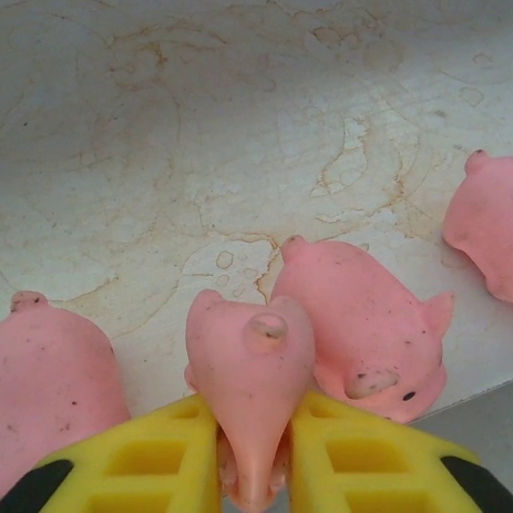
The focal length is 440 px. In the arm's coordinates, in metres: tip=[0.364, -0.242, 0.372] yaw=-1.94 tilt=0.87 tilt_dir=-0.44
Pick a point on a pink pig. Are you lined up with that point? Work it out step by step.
Pink pig: pixel (248, 363)
Where the gripper would land if lowered straight down: (254, 413)
Error right in the picture ≈ -0.003 m
Error up in the picture ≈ 0.007 m
Picture right, in the arm's axes = (cos(yaw), sin(yaw)) = (cos(-1.94), sin(-1.94)) = (-0.361, -0.933)
Picture up, in the arm's axes = (-sin(yaw), cos(yaw)) = (0.933, -0.361)
Move = error right × picture right + error up × picture up = -0.003 × (-0.361, -0.933) + 0.007 × (0.933, -0.361) = (0.008, 0.000) m
Goal = tip + move = (0.364, -0.242) + (0.008, 0.000) = (0.372, -0.242) m
Distance to move = √(0.008² + 0.000²) = 0.008 m
Lined up (within 0.02 m)? 0.008 < 0.02, so yes
